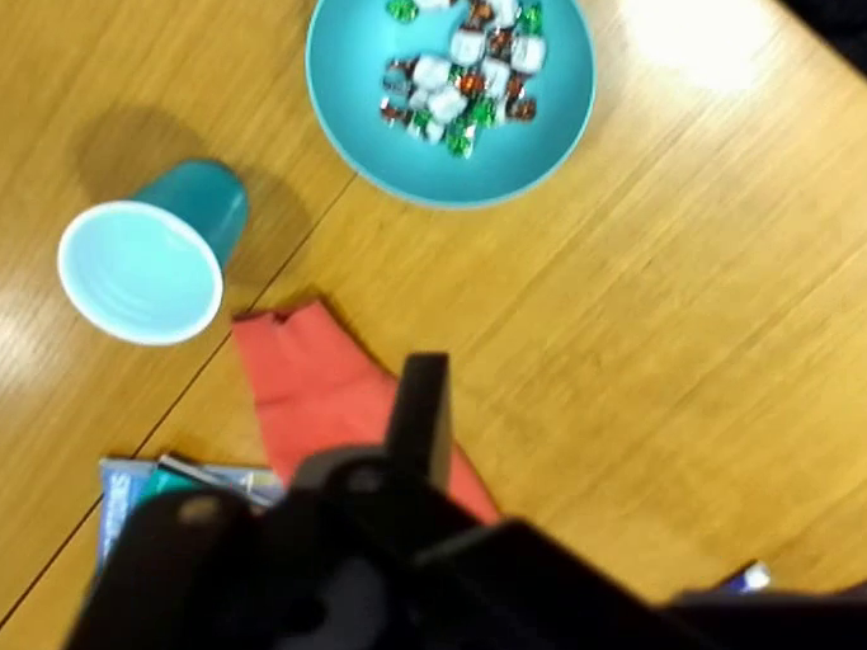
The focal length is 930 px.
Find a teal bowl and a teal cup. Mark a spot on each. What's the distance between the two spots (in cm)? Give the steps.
Teal bowl: pixel (356, 36), depth ≈ 56.4 cm
Teal cup: pixel (146, 248), depth ≈ 59.8 cm
Gap in the image plane ≈ 19.0 cm
Depth gap = 59.8 - 56.4 = 3.4 cm
Distance = √(gap in the image plane² + depth gap²) = √(19.0² + 3.4²) = 19.3 cm
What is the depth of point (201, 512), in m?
0.10
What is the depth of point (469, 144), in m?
0.59
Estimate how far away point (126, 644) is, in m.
0.09
